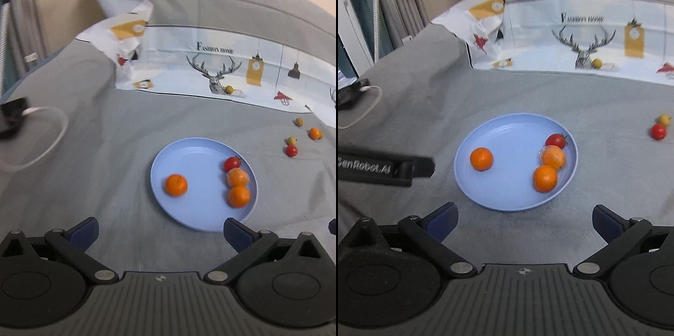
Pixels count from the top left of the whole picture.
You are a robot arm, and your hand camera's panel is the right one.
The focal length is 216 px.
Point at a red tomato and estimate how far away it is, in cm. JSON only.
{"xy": [556, 140], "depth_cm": 33.9}
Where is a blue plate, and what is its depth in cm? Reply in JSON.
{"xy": [510, 134], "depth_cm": 38.9}
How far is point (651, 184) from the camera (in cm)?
28.6
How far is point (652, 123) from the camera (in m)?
0.37
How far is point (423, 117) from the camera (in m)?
0.41
